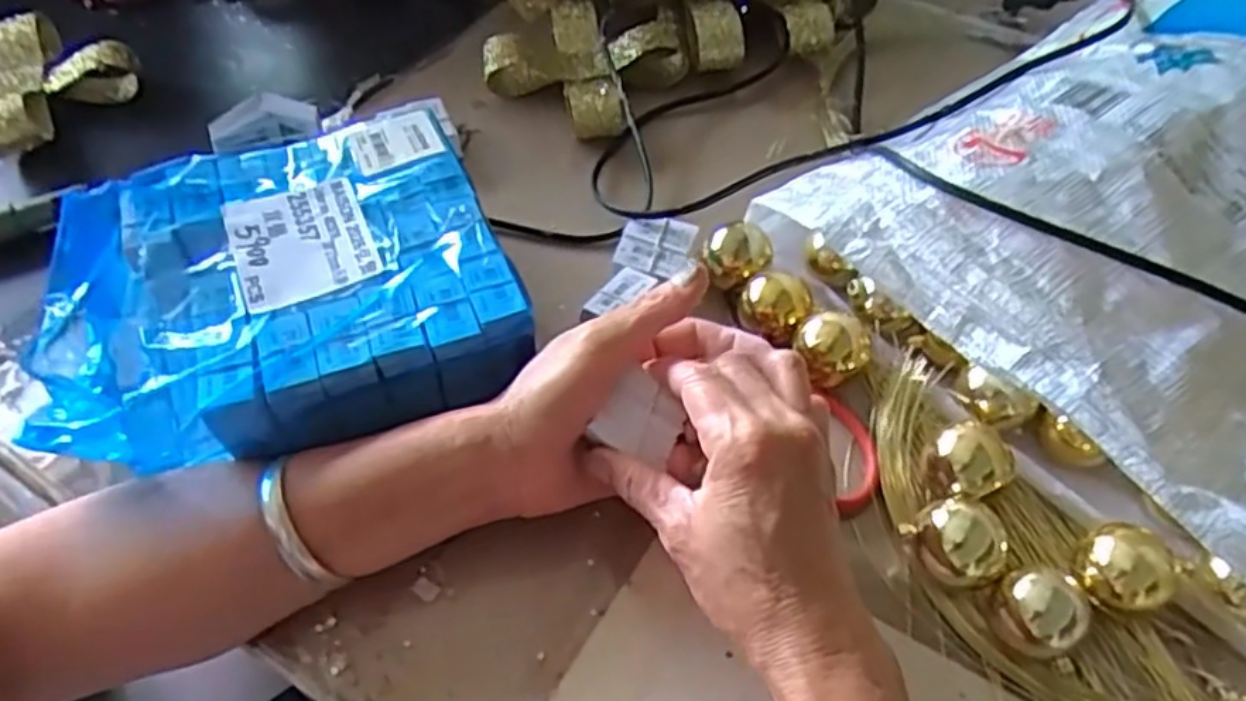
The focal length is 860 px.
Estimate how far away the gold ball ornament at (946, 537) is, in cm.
36.5
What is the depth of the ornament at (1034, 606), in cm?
34.8
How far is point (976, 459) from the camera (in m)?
0.368
